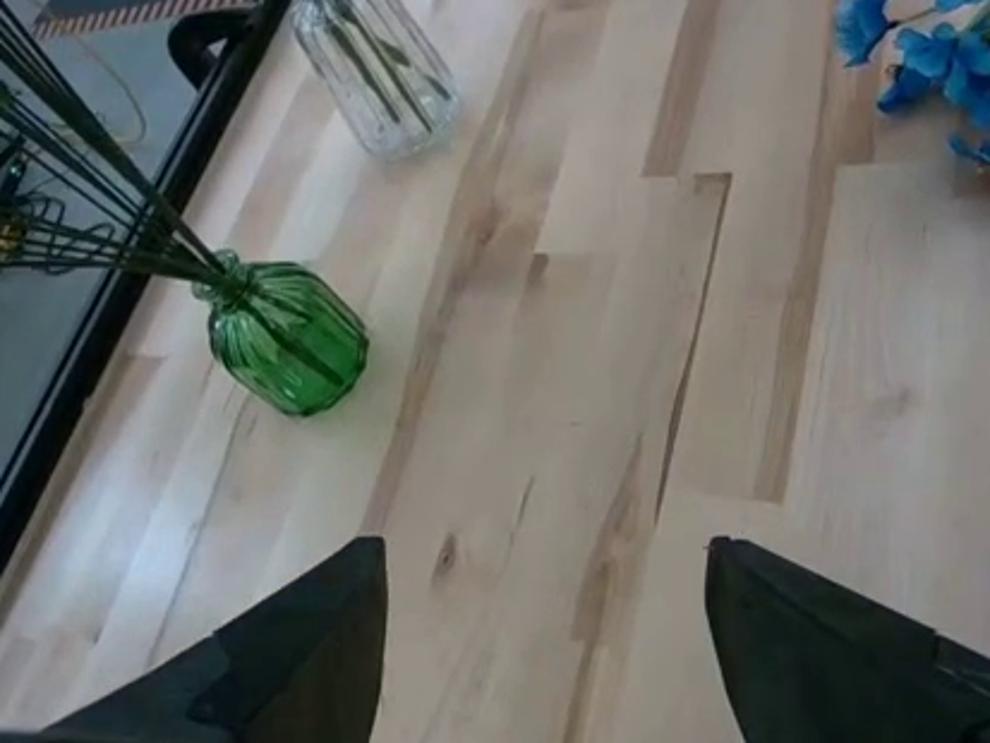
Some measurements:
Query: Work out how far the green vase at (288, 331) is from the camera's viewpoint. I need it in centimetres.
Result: 36.2 centimetres
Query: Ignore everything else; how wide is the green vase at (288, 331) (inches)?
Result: 3.2 inches
